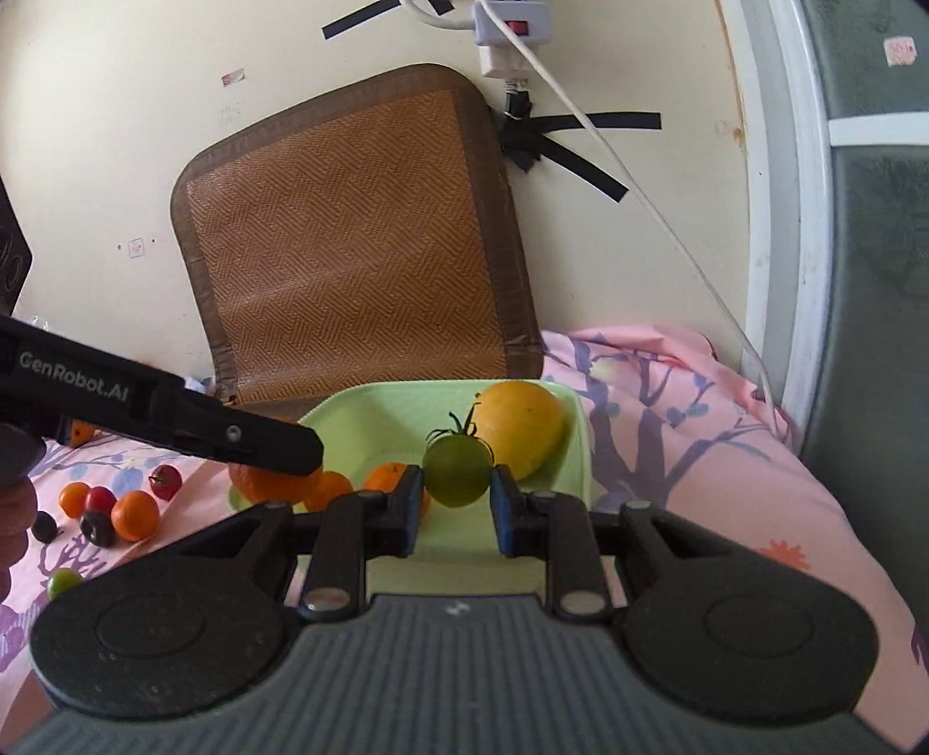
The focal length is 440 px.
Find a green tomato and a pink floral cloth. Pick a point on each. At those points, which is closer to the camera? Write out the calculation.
Green tomato: at (455, 469), depth ≈ 13.8 cm
Pink floral cloth: at (696, 464), depth ≈ 24.4 cm
Comparison: 13.8 < 24.4
Closer: green tomato
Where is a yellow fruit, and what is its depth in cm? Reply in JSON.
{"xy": [522, 429], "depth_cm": 23.7}
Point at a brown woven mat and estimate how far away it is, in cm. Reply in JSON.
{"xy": [348, 250], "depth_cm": 41.8}
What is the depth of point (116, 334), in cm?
51.5
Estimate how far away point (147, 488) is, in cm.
29.1
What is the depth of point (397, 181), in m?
0.388
